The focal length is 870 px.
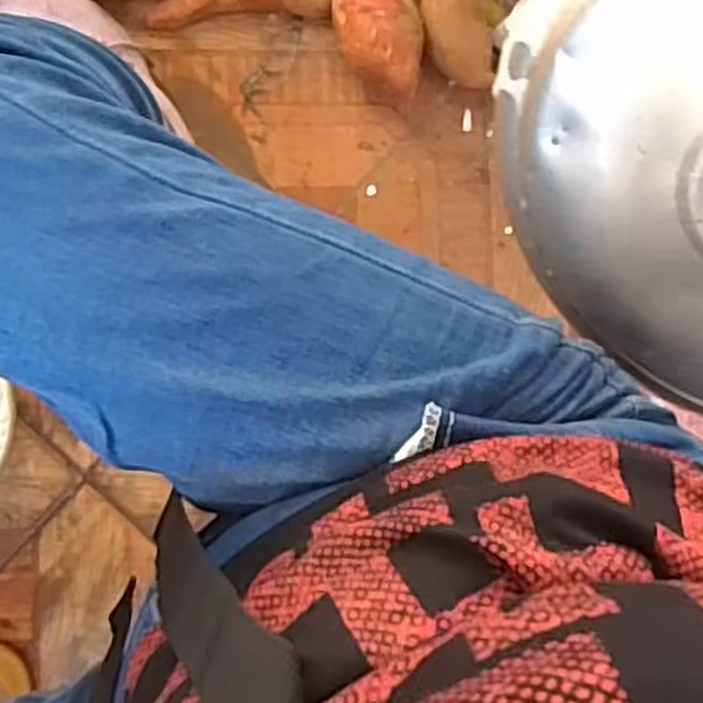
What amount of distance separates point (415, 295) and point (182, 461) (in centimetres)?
12.6

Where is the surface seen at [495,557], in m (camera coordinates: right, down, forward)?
(0.044, 0.061, 0.274)

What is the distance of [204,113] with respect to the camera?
80.1 centimetres

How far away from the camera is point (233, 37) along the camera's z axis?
2.629 ft

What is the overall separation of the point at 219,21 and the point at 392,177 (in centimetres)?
22.2

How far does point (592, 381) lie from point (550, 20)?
0.184m

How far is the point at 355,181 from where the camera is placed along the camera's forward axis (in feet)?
2.703

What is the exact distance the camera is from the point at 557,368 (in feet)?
1.323

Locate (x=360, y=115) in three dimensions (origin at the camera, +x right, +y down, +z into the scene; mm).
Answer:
(9, -229, 817)

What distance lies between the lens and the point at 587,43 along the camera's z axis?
0.413 metres

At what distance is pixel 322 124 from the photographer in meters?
0.814

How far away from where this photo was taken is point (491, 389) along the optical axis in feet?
1.236

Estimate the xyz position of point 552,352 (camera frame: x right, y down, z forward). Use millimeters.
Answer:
(93, -1, 403)

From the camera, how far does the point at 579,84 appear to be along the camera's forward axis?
16.72 inches

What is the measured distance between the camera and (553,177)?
0.460 m
